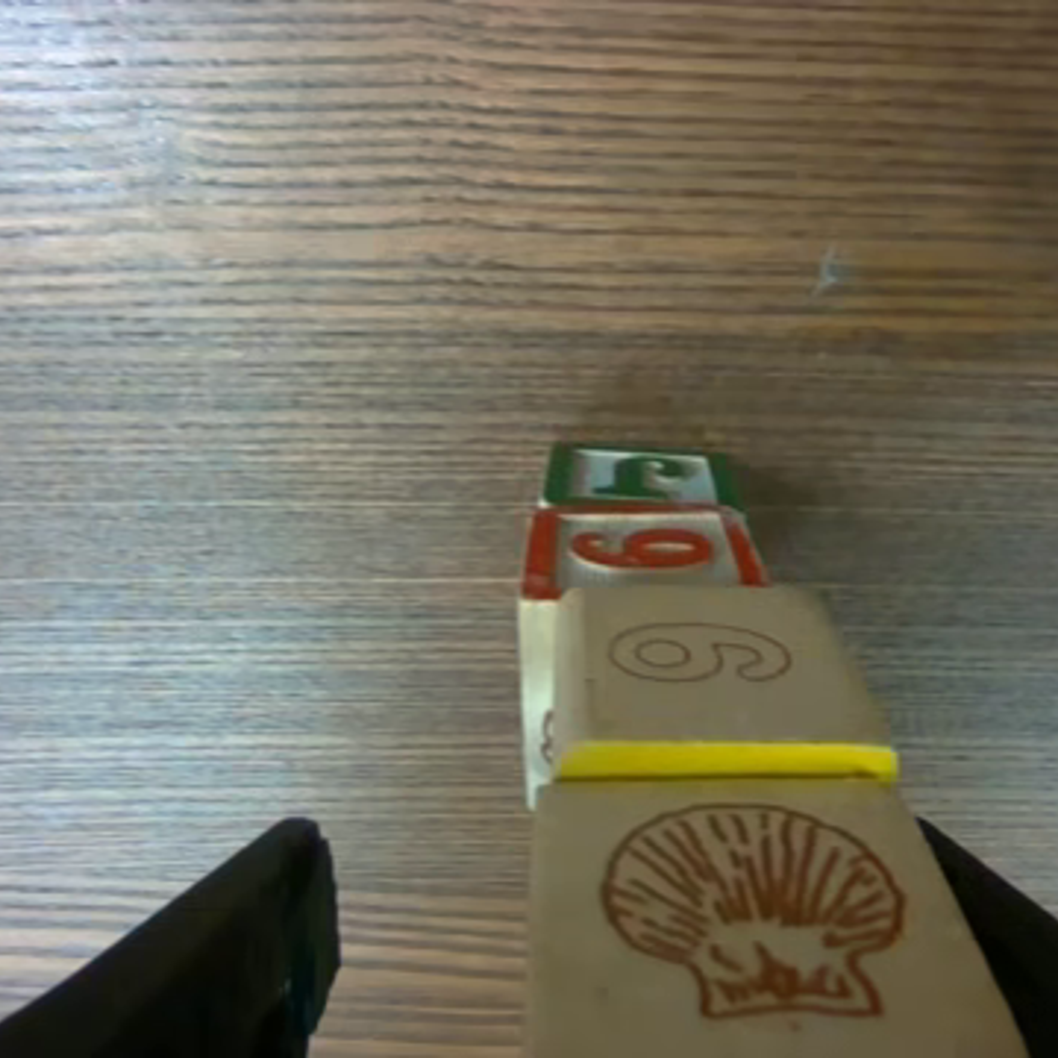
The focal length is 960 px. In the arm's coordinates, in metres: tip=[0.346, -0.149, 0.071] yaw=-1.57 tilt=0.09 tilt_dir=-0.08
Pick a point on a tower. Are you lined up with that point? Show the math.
Tower: at (656, 692)
Spot straight below the gripper: (604, 553)
Error right in the picture: about 0.005 m
Error up in the picture: about 0.020 m (measured in the arm's xy plane; from this camera angle, the point appears below the landing spot)
Picture right, in the arm's axes = (cos(yaw), sin(yaw)) = (cos(-1.57), sin(-1.57)) = (0.001, -1.000)
Picture up, in the arm's axes = (-sin(yaw), cos(yaw)) = (1.000, 0.001)
Move = error right * picture right + error up * picture up = 0.005 * (0.001, -1.000) + 0.020 * (1.000, 0.001) = (0.020, -0.005) m
New position = tip + move = (0.346, -0.149) + (0.020, -0.005) = (0.366, -0.154) m
Distance to move = sqrt(0.020^2 + (-0.005)^2) = 0.021 m
Lined up (within 0.02 m)? 0.021 >= 0.02, so no
